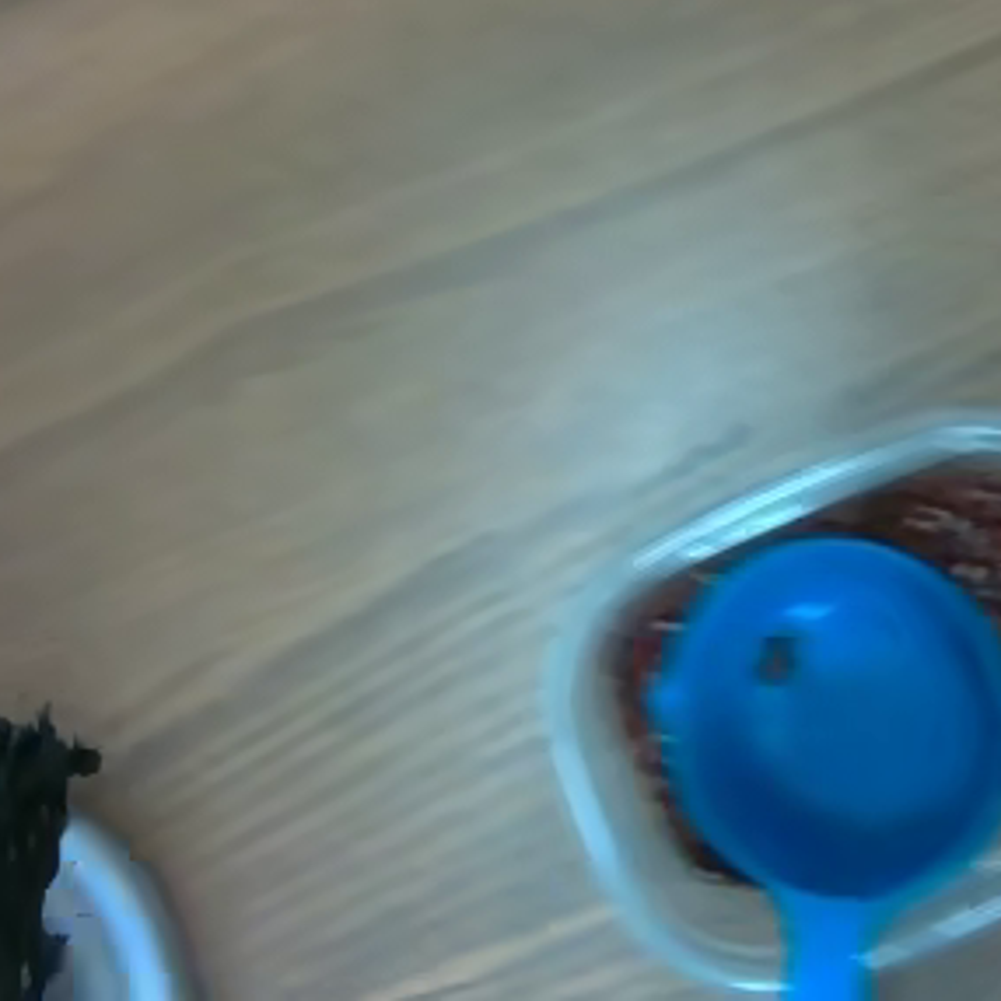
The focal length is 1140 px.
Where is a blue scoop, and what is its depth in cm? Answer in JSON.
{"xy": [838, 708], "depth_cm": 30.6}
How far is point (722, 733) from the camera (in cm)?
30.3
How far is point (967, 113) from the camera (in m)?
0.373
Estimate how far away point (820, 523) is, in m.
0.311
